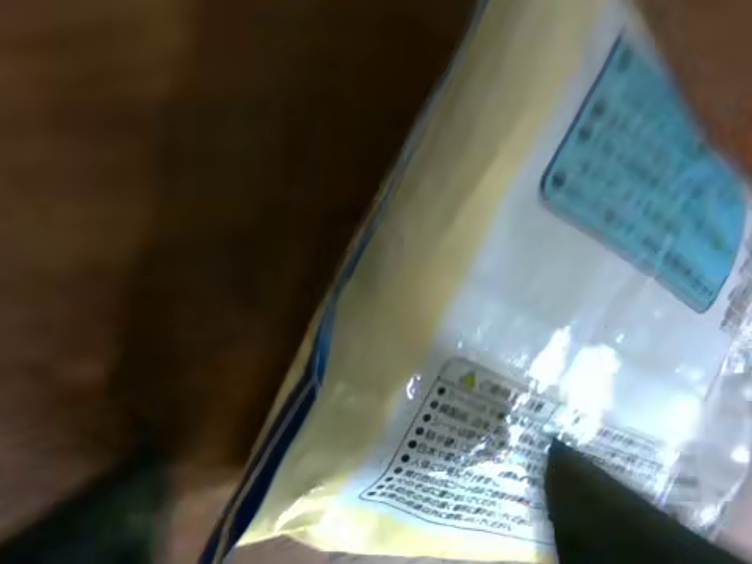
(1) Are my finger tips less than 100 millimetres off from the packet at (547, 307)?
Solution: yes
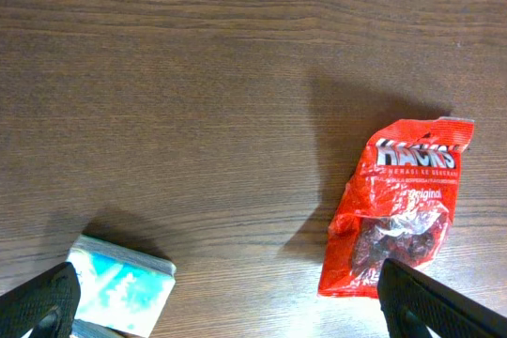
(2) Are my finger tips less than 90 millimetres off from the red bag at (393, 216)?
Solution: no
